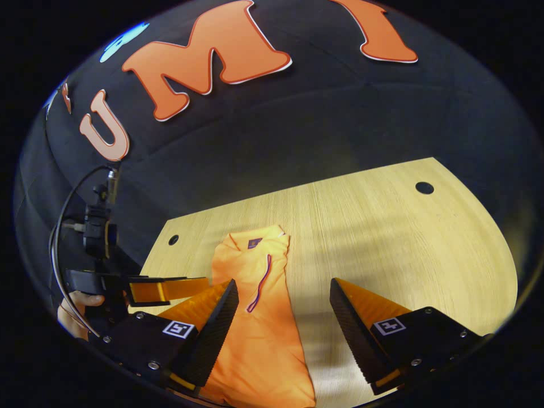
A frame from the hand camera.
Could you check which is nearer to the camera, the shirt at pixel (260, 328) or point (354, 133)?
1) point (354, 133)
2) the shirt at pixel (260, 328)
2)
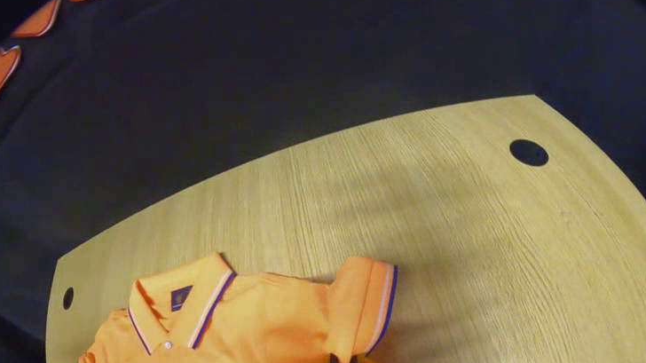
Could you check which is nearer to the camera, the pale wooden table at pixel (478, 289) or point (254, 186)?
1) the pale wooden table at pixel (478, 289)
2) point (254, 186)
1)
